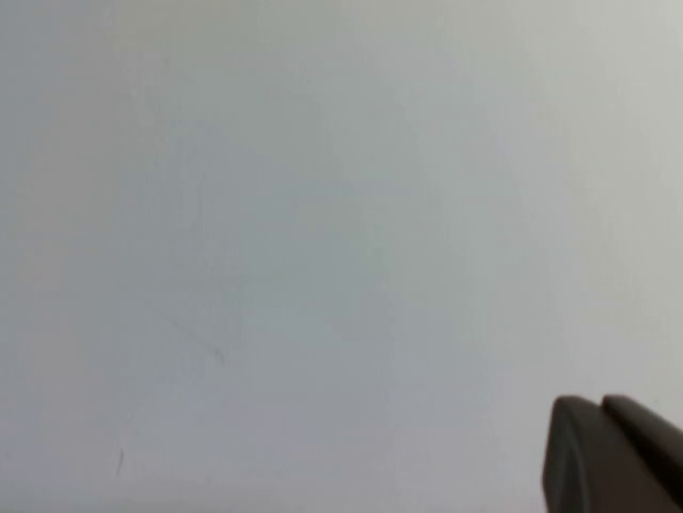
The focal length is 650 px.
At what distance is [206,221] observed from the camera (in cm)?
55.4

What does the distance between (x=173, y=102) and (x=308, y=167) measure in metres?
0.12

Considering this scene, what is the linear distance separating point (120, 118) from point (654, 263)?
46.9cm

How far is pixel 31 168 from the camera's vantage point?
0.55 meters

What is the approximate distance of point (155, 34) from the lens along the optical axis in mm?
536

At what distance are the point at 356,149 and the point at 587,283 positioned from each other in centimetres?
23.0

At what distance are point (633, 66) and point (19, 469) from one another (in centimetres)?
63.0

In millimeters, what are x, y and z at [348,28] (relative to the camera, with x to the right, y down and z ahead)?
(8, -199, 536)

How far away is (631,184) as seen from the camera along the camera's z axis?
0.55 meters

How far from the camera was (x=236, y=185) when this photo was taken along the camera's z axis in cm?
55.0

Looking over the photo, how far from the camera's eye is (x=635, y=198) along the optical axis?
553 mm

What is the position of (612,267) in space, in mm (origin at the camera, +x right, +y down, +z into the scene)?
(234, -2, 559)

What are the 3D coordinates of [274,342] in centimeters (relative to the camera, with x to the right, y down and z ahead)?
(-5.6, 6.3, 56.6)

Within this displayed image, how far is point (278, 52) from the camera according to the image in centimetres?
53.8

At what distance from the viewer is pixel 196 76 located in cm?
54.0

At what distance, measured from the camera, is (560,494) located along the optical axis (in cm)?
10.9

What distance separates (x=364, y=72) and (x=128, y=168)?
214 mm

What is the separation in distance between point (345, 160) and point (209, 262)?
145 millimetres
